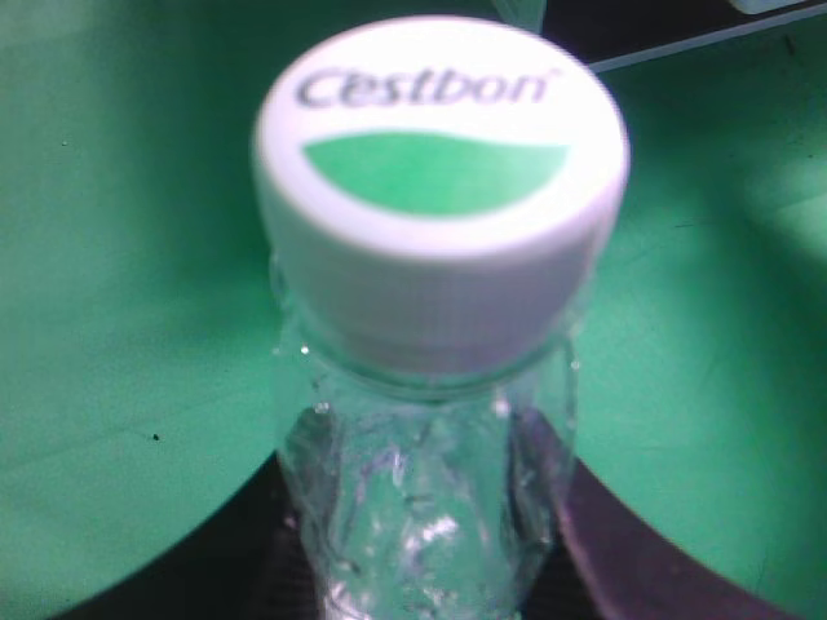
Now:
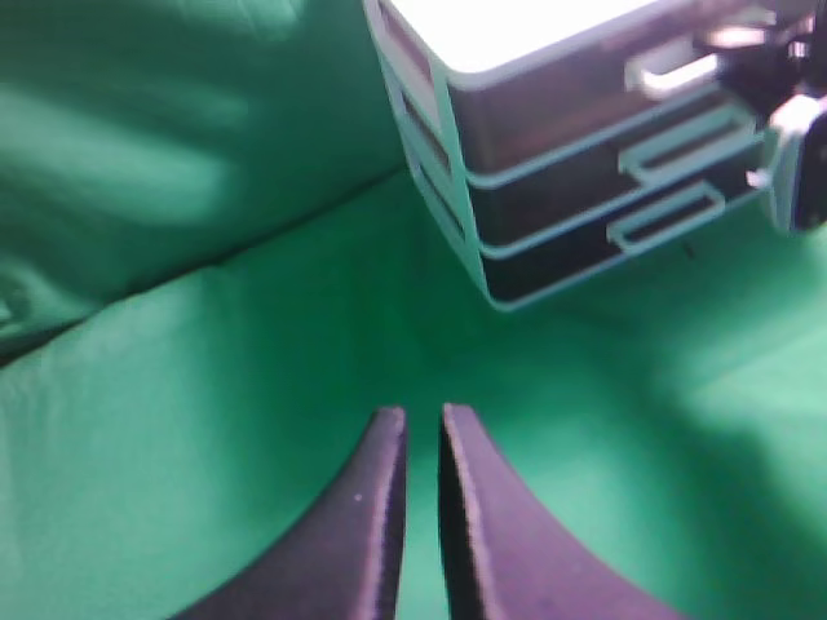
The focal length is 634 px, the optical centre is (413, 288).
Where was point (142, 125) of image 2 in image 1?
out of view
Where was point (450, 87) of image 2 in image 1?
out of view
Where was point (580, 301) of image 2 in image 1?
[650, 83]
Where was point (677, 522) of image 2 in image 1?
[753, 351]
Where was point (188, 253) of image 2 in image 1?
out of view
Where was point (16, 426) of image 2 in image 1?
out of view
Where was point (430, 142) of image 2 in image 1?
out of view
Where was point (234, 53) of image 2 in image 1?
out of view
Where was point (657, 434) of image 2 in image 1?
[734, 247]
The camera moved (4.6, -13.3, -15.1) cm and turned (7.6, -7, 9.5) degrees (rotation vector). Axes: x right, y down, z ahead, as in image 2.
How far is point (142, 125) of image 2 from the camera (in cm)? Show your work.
Same point in image 1: out of view, so can't triangulate
Estimated depth ~ 59.1 cm
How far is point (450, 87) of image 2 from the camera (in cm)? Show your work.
Same point in image 1: out of view, so can't triangulate
Estimated depth ~ 41.7 cm
